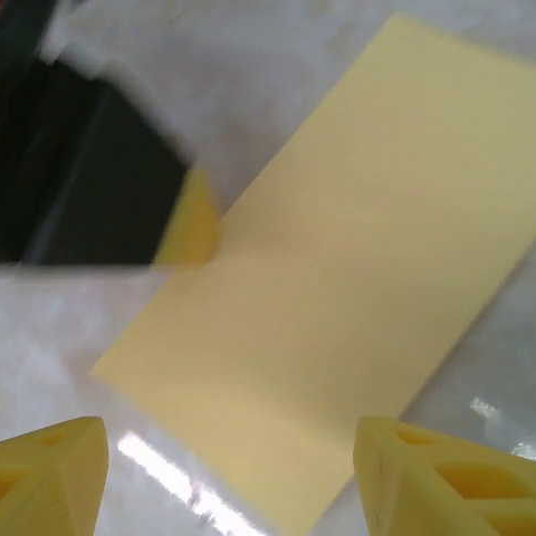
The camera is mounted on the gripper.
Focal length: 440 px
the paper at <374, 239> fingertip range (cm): 11
